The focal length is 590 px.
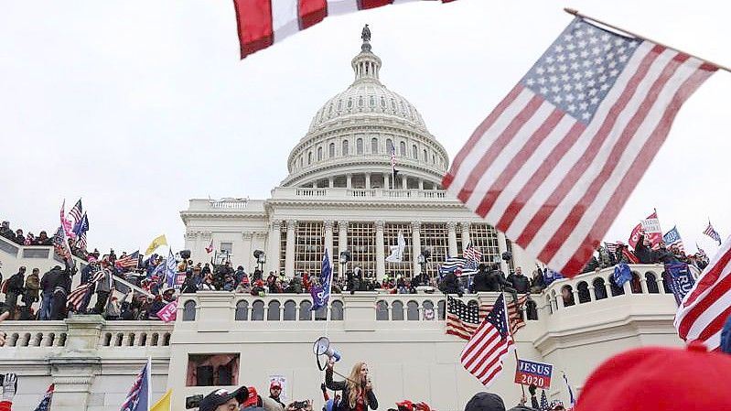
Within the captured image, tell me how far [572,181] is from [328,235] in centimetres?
5162

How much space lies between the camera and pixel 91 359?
52.2ft

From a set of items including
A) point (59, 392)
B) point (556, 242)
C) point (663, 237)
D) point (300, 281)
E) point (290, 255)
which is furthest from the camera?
point (290, 255)

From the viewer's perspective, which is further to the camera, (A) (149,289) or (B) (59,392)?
(A) (149,289)

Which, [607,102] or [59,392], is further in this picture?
[59,392]

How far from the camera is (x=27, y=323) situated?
16656 mm

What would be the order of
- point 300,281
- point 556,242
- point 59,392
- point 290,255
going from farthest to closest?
1. point 290,255
2. point 300,281
3. point 59,392
4. point 556,242

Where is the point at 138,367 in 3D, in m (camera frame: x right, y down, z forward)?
(-6.26, 4.47, 16.25)

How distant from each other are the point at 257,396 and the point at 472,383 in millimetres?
10563

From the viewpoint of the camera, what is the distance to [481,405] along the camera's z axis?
4.26m

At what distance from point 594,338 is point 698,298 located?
35.5ft

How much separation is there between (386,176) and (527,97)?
7185cm

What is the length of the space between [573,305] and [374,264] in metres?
40.1

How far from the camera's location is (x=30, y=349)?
16.2m

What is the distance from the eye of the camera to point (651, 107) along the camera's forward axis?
496 centimetres

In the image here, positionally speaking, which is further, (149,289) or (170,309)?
(149,289)

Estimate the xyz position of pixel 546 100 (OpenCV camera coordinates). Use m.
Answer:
(1.63, -0.94, 5.29)

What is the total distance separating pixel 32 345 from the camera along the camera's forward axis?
53.7ft

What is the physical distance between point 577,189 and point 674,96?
111cm

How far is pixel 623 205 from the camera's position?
467cm

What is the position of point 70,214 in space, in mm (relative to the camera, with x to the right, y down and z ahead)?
(-12638, 392, 25266)

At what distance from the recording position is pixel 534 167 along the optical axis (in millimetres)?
5102

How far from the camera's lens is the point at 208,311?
16.9 m
